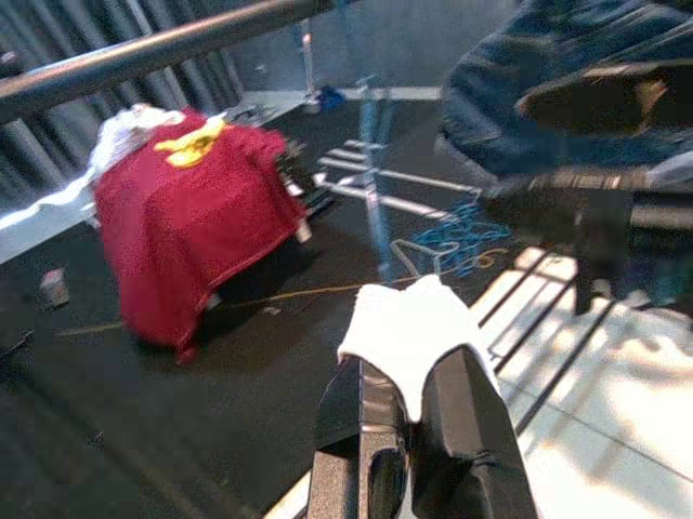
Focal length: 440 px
Which has more distance from the camera: the surface at (131, 145) or the surface at (419, 411)?
Options: the surface at (131, 145) | the surface at (419, 411)

the surface at (131, 145)

50 centimetres — is the surface at (573, 423) closer than that to the camera?
Options: No | Yes

No

What depth does the camera see the surface at (143, 150) at?
Options: 78.7 centimetres | 166.6 centimetres | 37.2 centimetres | 352.3 centimetres

166.6 centimetres

How far away from the viewer does the surface at (586, 500) sit?
Options: 84.4 centimetres | 387.8 centimetres | 180.9 centimetres

84.4 centimetres

what depth is the surface at (577, 475) at
Options: 126.9 centimetres | 87.7 centimetres

87.7 centimetres

